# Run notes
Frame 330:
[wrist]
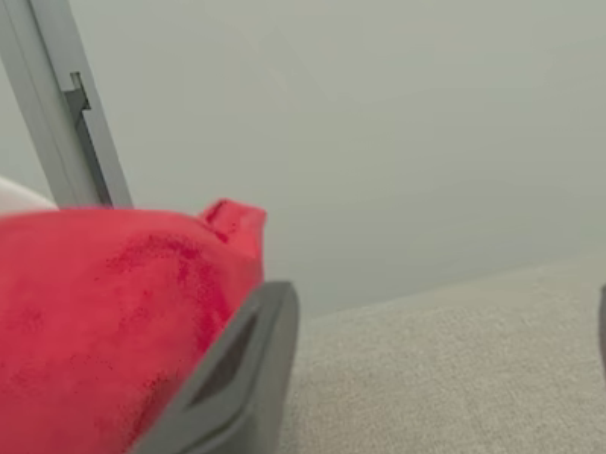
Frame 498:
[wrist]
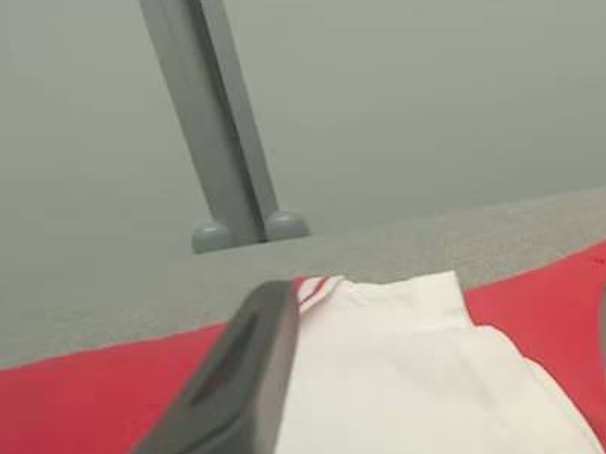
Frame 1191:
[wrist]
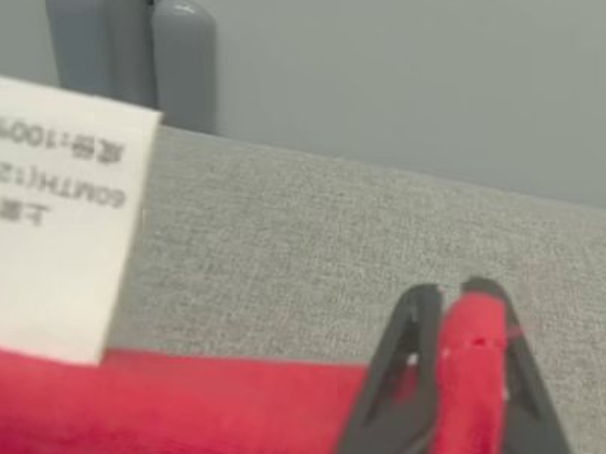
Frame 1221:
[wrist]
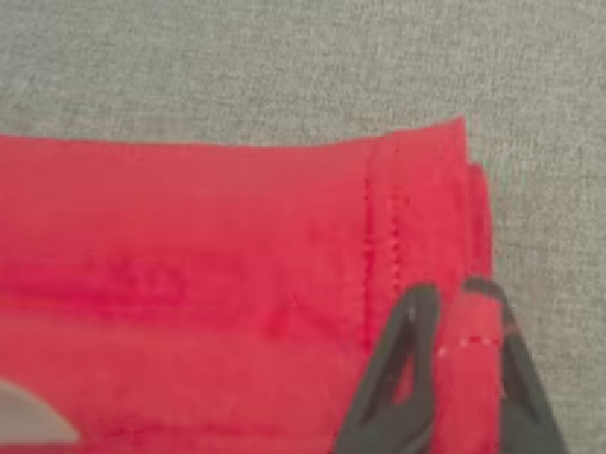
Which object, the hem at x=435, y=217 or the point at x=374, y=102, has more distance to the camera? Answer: the point at x=374, y=102
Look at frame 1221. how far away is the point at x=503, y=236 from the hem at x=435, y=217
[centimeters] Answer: 3.2 cm
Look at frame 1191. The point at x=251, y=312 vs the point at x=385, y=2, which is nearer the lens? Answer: the point at x=251, y=312
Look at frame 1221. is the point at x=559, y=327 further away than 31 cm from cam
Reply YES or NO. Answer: NO
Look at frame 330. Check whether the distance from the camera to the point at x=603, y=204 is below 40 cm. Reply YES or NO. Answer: NO
